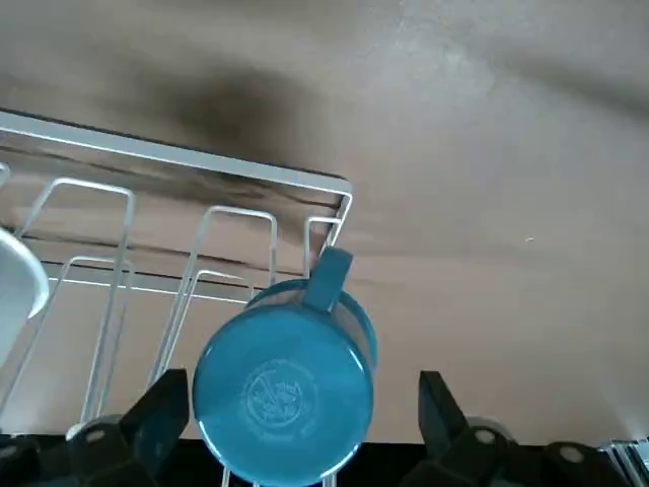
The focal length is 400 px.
Prompt: Move the jaws to point at the cup rack at (136,283): how far each way (cm)?
Response: 14.7 left; 0.3 up

Prompt: How much distance separates the camera from the cup rack at (136,283) (cm)? Digits only.
Response: 31.4

